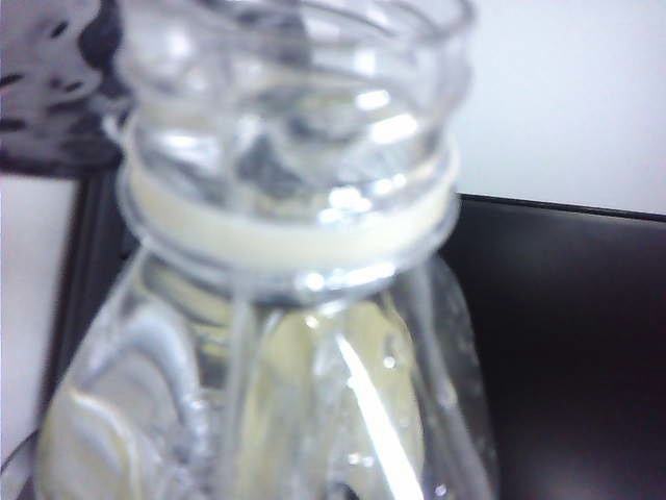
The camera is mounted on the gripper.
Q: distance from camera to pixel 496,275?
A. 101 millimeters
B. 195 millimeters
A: B
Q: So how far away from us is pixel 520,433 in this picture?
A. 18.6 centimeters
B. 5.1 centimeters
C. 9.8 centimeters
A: A
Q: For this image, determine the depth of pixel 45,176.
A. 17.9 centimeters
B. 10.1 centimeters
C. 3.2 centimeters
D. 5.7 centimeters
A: A
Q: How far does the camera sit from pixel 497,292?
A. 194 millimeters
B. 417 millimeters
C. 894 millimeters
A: A
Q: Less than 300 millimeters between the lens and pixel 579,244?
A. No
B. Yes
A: B
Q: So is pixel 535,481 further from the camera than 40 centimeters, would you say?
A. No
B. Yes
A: A
